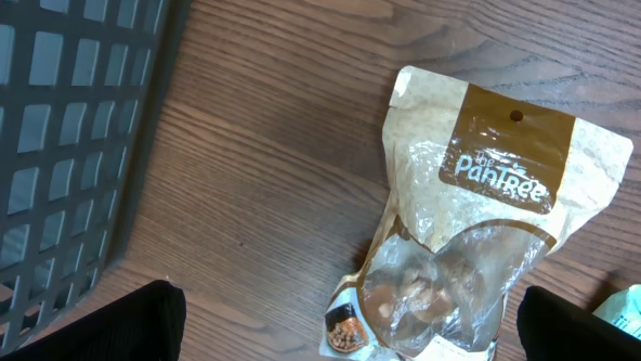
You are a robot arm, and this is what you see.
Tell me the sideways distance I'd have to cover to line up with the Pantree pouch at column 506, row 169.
9.6 centimetres to the right
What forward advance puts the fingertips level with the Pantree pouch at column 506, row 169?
12.2 centimetres
